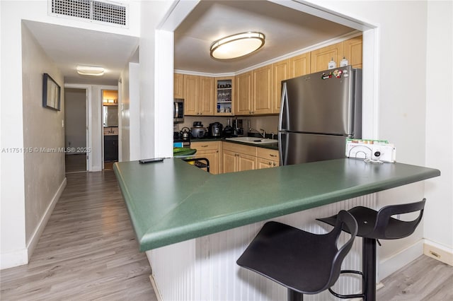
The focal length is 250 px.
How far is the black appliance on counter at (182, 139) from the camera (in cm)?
415.6
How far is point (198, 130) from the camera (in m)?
4.766
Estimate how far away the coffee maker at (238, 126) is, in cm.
504.3
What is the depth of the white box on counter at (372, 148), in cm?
166.0
